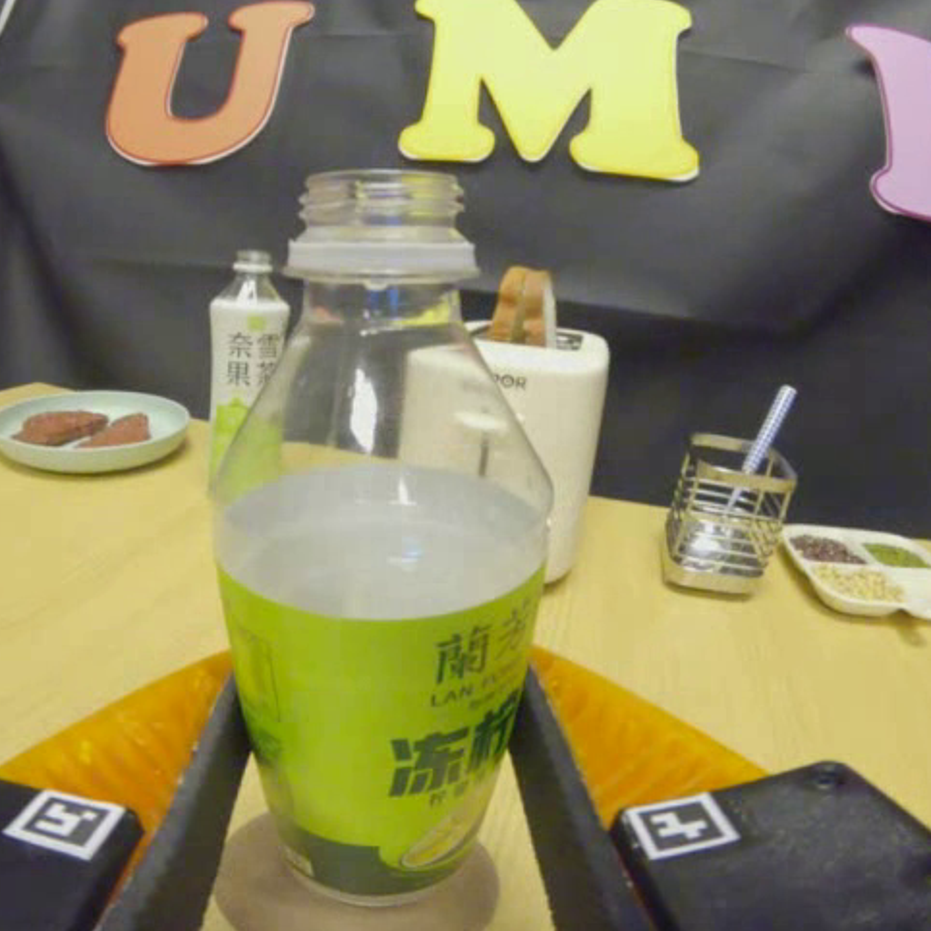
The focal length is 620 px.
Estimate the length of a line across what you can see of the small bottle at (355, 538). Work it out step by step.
Actual size ≈ 5.7 cm
Endpoints: (214, 547), (546, 526)
Apparent size = √((546 − 214)² + (547 − 526)²) = 333 px
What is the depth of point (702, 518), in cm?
38.3
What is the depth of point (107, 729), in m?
0.097
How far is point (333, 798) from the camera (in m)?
0.103
